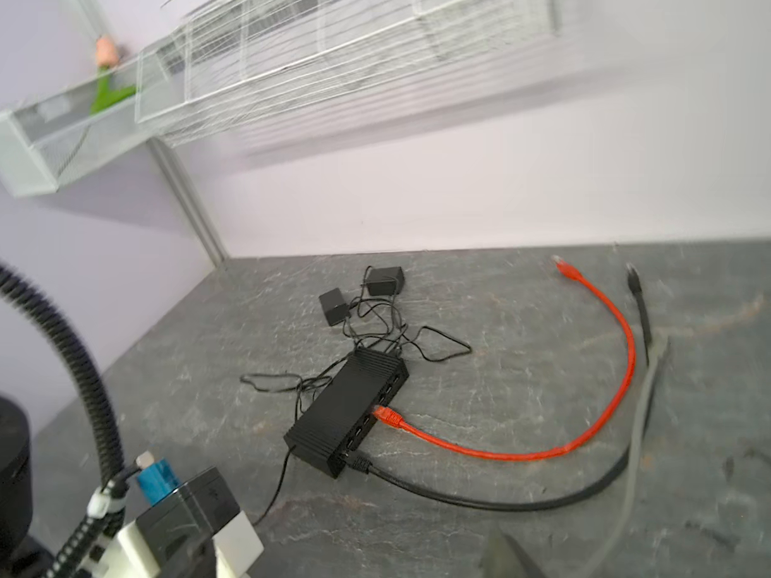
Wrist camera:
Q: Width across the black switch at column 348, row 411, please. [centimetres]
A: 7.0 centimetres
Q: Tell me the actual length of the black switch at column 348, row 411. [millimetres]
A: 147 millimetres
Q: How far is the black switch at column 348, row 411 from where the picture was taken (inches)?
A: 17.5 inches
